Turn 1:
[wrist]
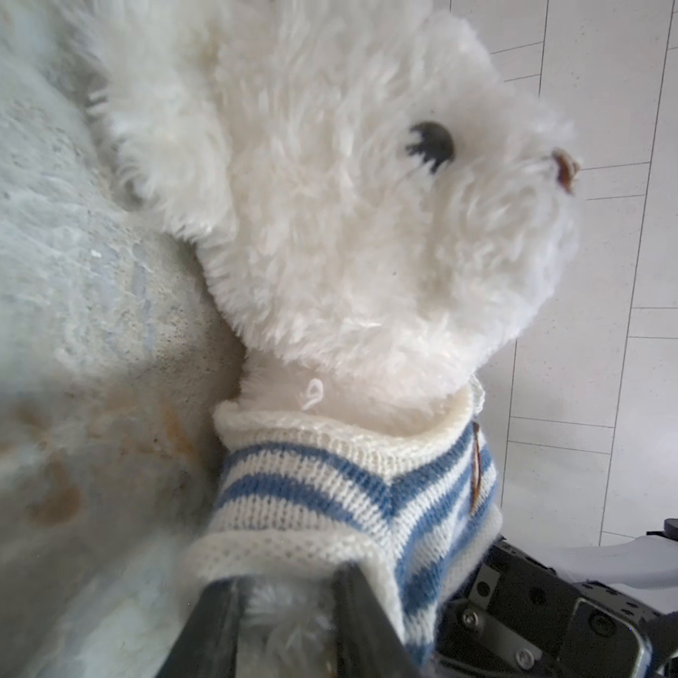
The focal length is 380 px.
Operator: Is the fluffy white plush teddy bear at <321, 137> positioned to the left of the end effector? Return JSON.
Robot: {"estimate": false}
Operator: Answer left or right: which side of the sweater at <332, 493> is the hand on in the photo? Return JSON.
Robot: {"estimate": "left"}
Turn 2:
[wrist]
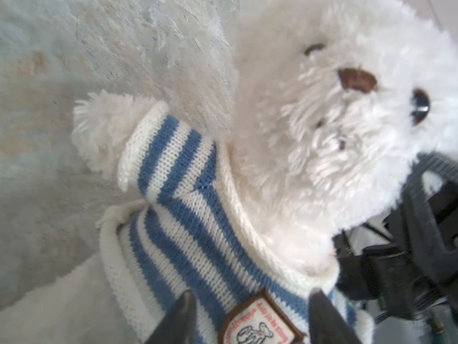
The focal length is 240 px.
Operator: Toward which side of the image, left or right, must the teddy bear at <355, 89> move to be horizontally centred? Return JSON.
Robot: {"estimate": "left"}
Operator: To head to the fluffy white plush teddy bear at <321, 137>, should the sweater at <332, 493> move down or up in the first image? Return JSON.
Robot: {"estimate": "up"}
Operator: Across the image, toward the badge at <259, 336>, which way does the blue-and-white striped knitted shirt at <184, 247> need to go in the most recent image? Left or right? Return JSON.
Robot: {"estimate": "right"}
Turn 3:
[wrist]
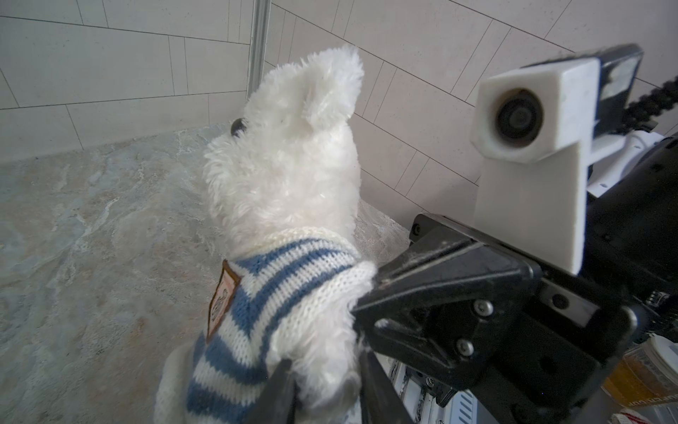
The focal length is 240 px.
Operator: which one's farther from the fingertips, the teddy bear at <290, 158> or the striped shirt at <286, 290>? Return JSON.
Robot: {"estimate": "teddy bear"}
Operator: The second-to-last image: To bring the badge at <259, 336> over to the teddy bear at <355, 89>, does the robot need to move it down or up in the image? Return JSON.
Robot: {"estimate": "up"}
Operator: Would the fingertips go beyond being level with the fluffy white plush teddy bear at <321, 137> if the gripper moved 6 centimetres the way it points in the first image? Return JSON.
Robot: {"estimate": true}
